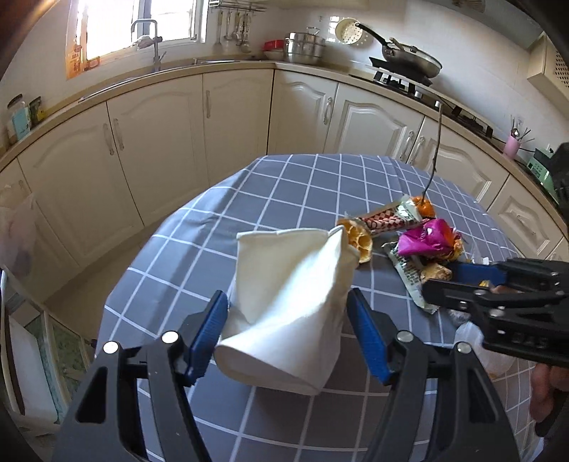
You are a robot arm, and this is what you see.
Estimate the camera's range to the white bag located at column 295, row 270. -> 4.8in
Grasp planning: width of the white bag located at column 295, row 270? -> 2.4in
